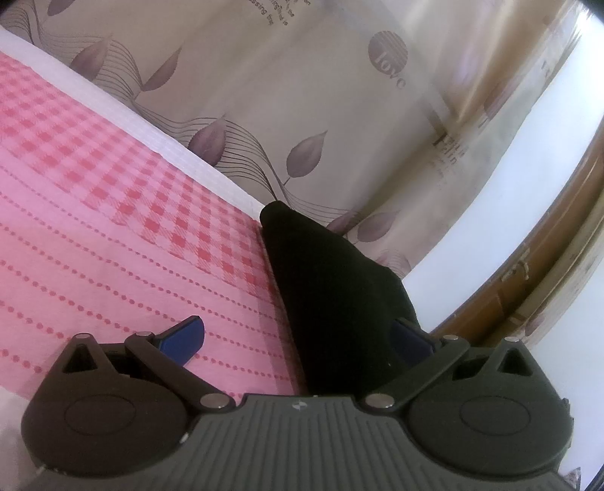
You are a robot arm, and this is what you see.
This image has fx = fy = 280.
Operator: Estimate depth: point (103, 219). Give it in millimeters.
Robot: Close to 156 millimeters.
Operator: In terms of distance to the camera, which is greater: point (480, 341) or point (445, 252)?
Robot: Point (480, 341) is deeper.
Operator: If I drew a straight line from point (64, 179) to point (480, 341), how long would it be? Give it in millimeters.
Robot: That's roughly 1538 millimeters.
